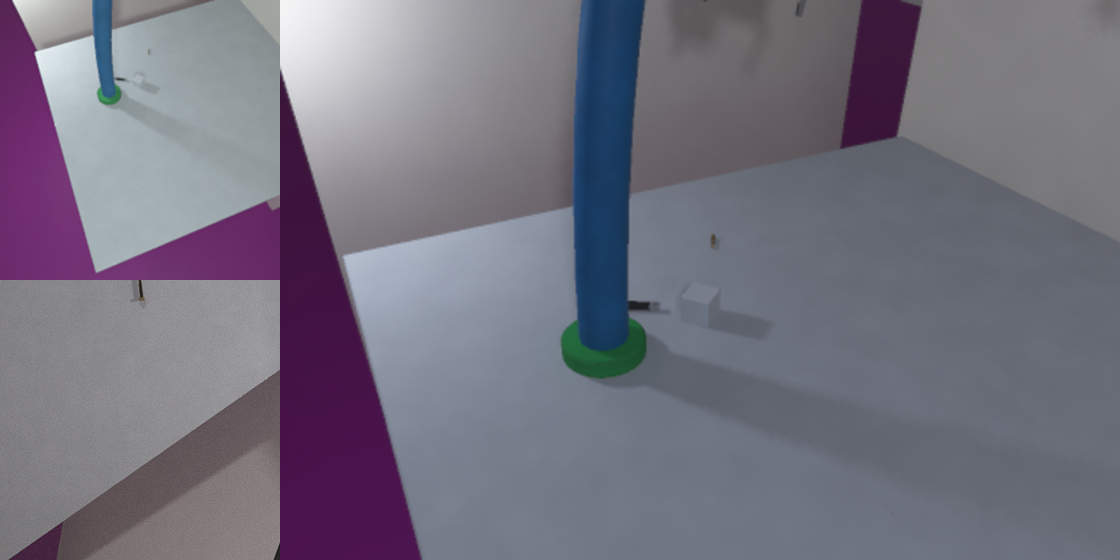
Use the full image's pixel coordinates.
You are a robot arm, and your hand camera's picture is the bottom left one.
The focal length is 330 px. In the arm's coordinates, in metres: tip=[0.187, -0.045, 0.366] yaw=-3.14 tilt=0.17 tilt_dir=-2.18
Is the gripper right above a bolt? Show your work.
Bolt: at (140, 291)
Going straight down, the gripper lands at: (117, 340)
Offset right in the image ≈ 0.029 m
Offset up in the image ≈ 0.053 m
Image right, in the arm's axes = (cos(yaw), sin(yaw)) = (cos(-3.14), sin(-3.14)) = (-1.000, -0.002)
Image up, in the arm's axes = (-sin(yaw), cos(yaw)) = (0.002, -1.000)
Move = offset right × image right + offset up × image up = 0.029 × (-1.000, -0.002) + 0.053 × (0.002, -1.000) = (-0.029, -0.053) m
Goal = tip + move = (0.187, -0.045) + (-0.029, -0.053) = (0.158, -0.098) m
Distance to move = √((-0.029)² + (-0.053)²) = 0.060 m
Lined up (within 0.02 m)? 0.060 ≥ 0.02, so no
